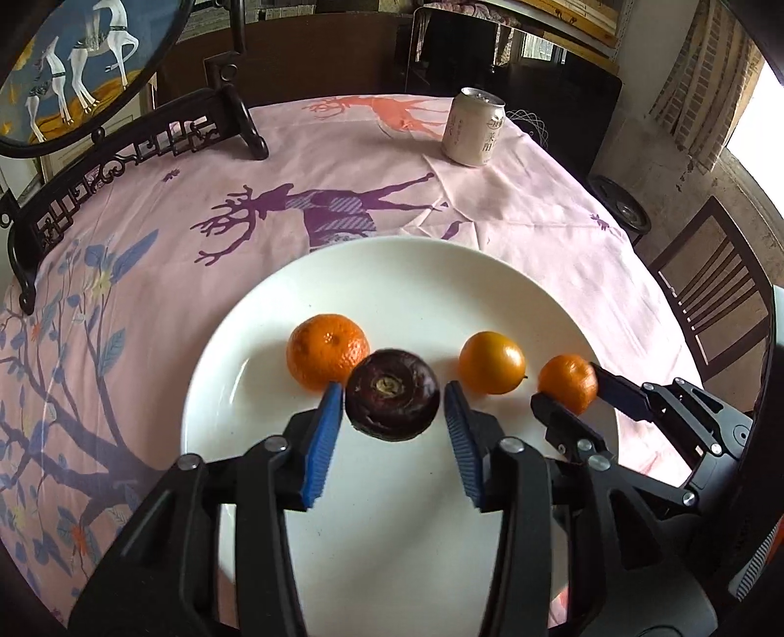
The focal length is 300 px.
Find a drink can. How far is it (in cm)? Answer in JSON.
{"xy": [473, 126], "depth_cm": 28.4}
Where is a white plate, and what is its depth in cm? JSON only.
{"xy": [402, 274], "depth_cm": 20.0}
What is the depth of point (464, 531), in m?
0.13
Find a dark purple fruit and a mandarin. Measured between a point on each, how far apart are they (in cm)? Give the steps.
Dark purple fruit: at (392, 401), depth ≈ 11.1 cm
Mandarin: at (327, 351), depth ≈ 14.6 cm
Difference in the image plane ≈ 3.5 cm
Depth difference = 14.6 - 11.1 = 3.5 cm
Distance = sqrt(difference in the image plane^2 + depth difference^2) = sqrt(3.5^2 + 3.5^2) = 4.9 cm
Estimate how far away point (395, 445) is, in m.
0.16
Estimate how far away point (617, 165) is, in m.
1.02
